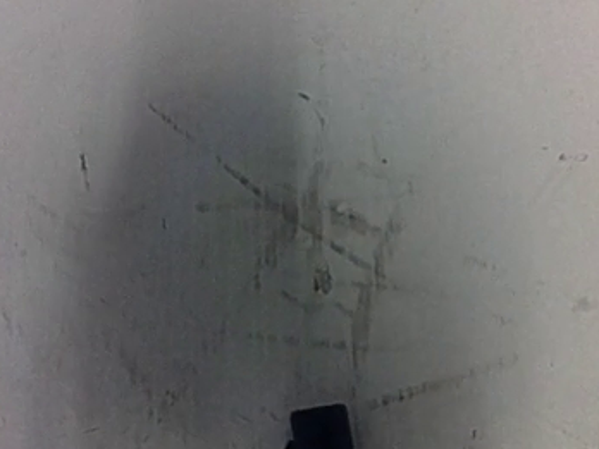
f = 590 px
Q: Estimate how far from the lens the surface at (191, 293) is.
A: Close to 12.3 cm.
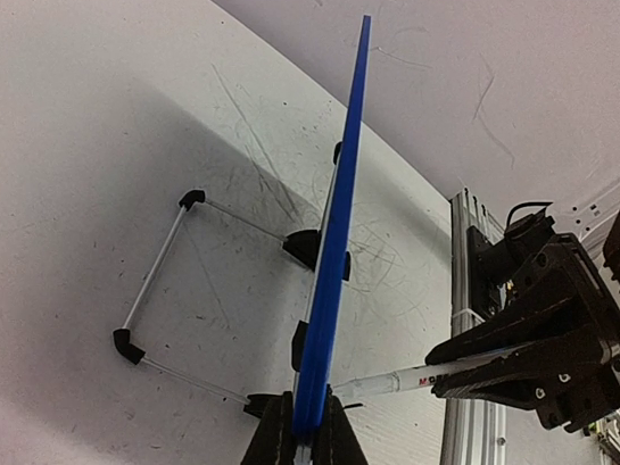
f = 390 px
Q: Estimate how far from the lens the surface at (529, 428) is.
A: Close to 45.3 cm.
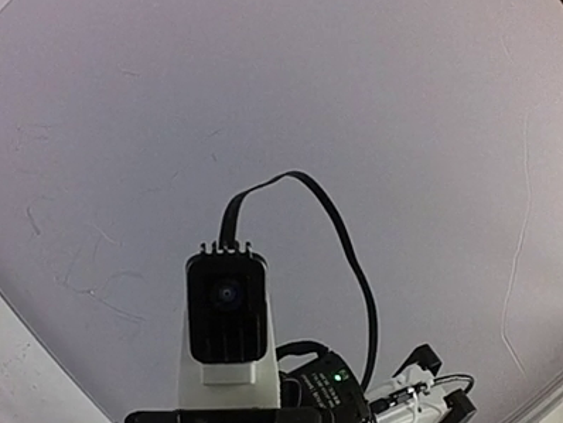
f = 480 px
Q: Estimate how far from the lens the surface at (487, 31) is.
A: Close to 64.2 cm.
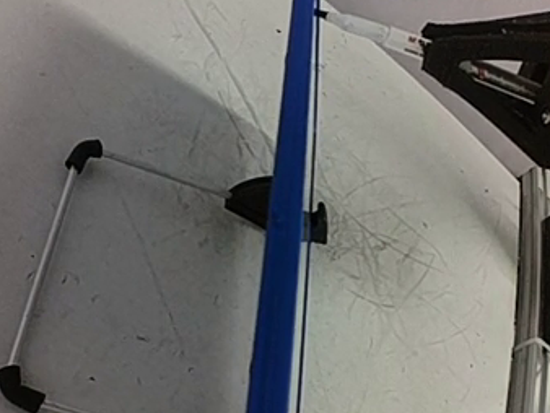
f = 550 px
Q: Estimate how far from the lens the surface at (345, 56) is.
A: Close to 56.9 cm.
